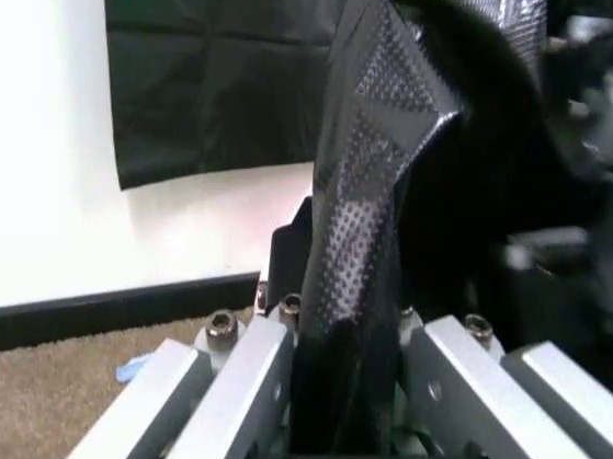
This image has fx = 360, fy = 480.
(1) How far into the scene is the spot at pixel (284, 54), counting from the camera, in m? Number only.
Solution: 0.371
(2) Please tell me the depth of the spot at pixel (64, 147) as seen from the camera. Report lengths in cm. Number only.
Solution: 35.9
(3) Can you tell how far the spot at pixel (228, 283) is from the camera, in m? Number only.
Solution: 0.548
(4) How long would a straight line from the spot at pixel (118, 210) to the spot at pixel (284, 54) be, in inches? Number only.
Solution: 9.5
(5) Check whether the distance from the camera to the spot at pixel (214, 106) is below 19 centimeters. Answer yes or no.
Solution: No
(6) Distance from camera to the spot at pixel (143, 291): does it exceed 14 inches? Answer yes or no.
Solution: Yes
